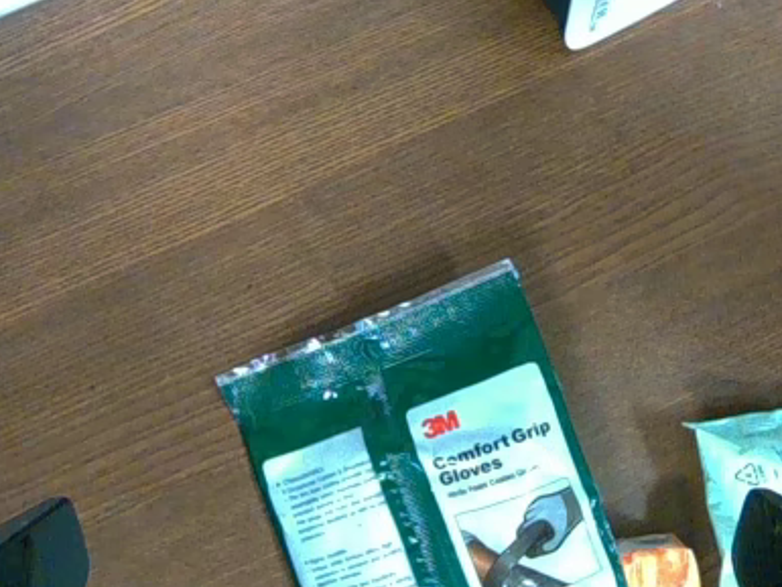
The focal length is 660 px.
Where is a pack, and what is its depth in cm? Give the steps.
Position in the image: (441, 527)
Endpoints: (291, 566), (584, 457)
Size in pixels = sqrt((584 - 291)^2 + (566 - 457)^2) = 313 px
Actual size: about 13.3 cm
Distance = focal length * actual size / size in pixels = 660 * 13.3 / 313 = 28.0 cm
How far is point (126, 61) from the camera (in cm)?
32.8
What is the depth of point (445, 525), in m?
0.271
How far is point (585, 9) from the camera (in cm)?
29.6
